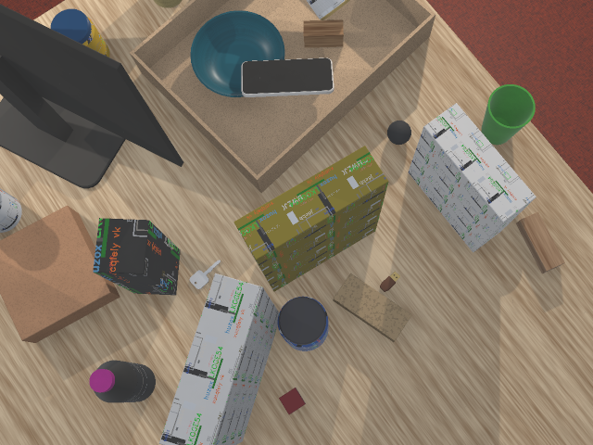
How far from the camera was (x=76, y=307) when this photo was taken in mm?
1109

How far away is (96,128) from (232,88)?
0.234 m

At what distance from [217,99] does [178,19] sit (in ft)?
0.468

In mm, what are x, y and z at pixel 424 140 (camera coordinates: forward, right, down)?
(1015, 181, -116)

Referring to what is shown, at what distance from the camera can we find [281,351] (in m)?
1.131

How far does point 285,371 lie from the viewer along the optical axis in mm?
1124

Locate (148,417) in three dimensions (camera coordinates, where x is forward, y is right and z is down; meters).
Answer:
(1.118, -0.226, 0.298)

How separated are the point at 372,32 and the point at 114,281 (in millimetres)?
602

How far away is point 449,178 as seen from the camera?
1.024 meters

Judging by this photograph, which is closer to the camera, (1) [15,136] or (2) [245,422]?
(2) [245,422]

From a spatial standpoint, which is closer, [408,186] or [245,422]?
[245,422]

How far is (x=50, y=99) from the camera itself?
1.083 m

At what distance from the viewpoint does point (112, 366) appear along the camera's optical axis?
3.256 ft

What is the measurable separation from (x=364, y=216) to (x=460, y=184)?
0.463ft

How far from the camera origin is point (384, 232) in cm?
116.7

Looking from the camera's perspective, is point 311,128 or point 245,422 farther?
point 311,128

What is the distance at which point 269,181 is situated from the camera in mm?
1173
